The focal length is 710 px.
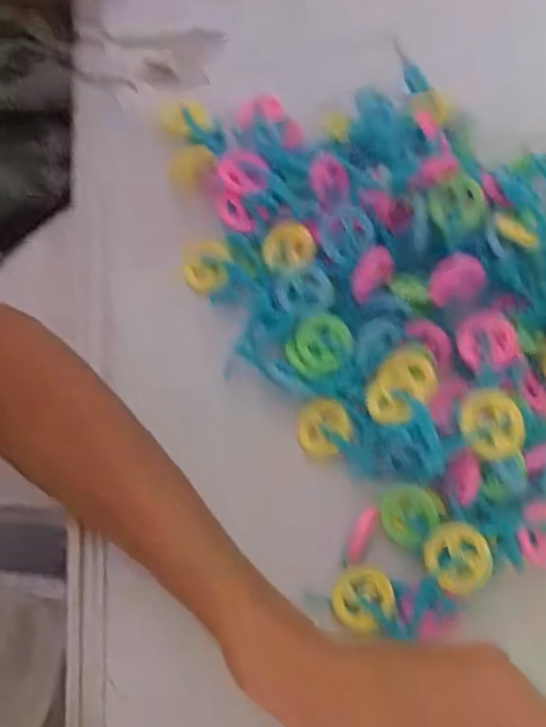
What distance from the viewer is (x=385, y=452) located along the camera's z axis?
0.362 m

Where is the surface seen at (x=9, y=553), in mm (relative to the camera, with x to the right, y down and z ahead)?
(-201, 148, 546)

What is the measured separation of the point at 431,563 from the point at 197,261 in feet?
0.751

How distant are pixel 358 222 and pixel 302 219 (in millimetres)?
36

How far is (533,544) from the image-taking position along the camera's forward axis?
1.103ft

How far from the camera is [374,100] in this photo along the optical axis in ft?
1.515

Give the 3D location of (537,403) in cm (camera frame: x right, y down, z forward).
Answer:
(14.6, 2.3, 38.6)

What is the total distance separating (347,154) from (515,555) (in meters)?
0.263

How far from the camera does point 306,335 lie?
401 millimetres

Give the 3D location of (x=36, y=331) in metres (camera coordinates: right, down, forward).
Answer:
(-0.116, -0.013, 0.371)

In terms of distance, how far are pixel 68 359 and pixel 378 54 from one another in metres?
0.348

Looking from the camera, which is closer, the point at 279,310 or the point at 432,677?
the point at 432,677

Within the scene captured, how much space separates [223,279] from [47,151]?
1.982 feet

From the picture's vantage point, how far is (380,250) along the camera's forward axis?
1.302ft

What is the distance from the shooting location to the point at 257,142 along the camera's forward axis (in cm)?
48.3

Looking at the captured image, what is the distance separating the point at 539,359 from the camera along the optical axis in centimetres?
38.3

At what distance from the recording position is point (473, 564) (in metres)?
0.316

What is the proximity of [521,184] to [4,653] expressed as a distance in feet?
1.380

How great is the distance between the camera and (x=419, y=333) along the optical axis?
402 millimetres

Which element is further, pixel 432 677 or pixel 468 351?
pixel 468 351
